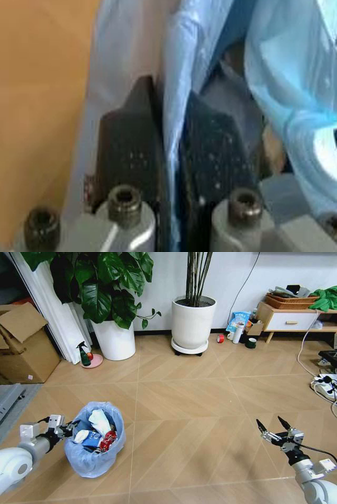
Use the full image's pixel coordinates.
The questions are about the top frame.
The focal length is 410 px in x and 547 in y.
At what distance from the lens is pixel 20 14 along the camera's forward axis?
513 millimetres

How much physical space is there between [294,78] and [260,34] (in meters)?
0.021

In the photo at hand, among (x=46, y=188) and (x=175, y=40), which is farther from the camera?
(x=46, y=188)

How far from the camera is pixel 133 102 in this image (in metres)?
0.123

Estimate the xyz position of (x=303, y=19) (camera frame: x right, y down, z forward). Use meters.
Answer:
(0.054, -0.032, 0.170)

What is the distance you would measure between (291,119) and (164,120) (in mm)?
77

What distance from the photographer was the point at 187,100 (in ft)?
0.389

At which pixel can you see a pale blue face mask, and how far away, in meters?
(312, 24), 0.168 meters

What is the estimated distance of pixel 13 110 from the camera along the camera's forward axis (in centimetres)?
46.3

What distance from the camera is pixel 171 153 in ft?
0.359

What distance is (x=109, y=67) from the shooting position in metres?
0.145

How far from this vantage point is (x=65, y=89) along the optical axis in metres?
0.482

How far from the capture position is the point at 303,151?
6.49 inches

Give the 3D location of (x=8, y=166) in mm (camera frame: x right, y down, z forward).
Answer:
(-177, 34, 439)

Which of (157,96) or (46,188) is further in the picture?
(46,188)
